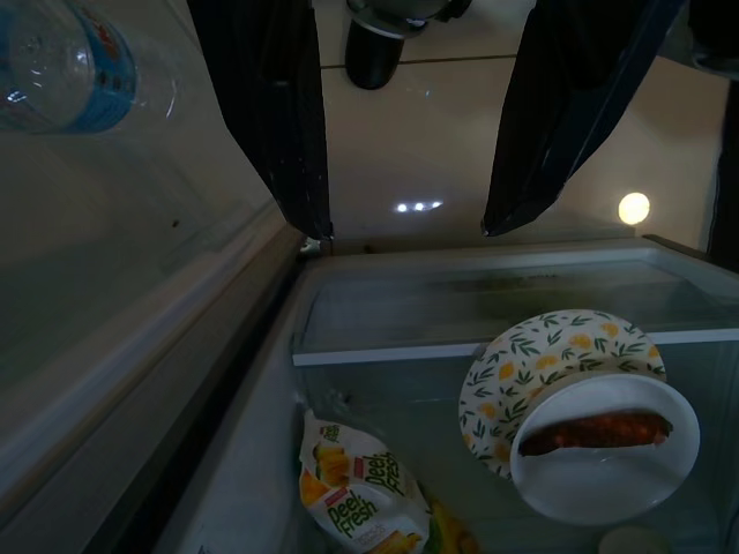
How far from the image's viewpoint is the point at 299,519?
272 mm

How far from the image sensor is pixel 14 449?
4.17 inches

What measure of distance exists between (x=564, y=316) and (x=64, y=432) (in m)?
0.28

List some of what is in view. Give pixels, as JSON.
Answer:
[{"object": "water bottle", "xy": [69, 58]}]

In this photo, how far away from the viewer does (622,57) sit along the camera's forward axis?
6.3 cm

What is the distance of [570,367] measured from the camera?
0.32 meters

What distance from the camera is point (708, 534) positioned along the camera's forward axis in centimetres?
35.2

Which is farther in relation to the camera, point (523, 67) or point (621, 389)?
point (621, 389)

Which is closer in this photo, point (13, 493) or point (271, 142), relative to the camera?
point (271, 142)

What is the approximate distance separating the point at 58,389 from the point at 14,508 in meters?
0.03

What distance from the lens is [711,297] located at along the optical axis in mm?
367

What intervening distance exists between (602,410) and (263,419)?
0.23 meters

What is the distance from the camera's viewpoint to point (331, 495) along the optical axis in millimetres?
269

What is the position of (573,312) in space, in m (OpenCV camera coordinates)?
(0.131, 0.017, 0.298)

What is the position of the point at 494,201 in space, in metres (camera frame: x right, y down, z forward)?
(0.028, -0.019, 0.103)

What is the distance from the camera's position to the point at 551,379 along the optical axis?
0.32 m

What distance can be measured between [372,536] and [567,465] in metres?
0.15

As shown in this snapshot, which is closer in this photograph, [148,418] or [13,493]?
[13,493]
